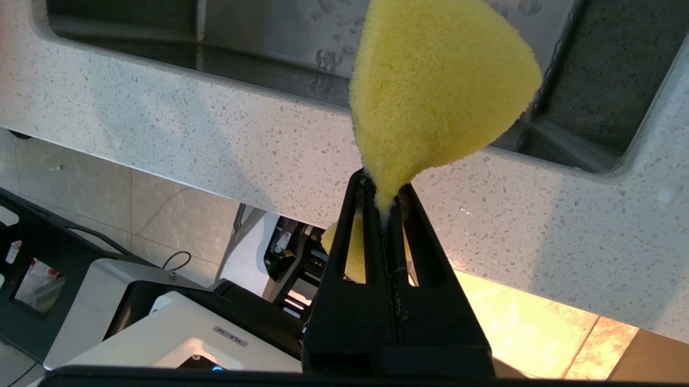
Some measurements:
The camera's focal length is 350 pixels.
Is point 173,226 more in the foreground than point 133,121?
No.
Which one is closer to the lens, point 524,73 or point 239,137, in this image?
Point 524,73.
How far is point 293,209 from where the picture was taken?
About 30.9 cm.
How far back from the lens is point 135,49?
About 34.4 cm.
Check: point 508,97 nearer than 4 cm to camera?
No.
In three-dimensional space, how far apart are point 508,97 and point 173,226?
About 153.5 cm.
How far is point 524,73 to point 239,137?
About 24.7 cm.
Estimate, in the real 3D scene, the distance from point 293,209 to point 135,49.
About 23.0 cm.
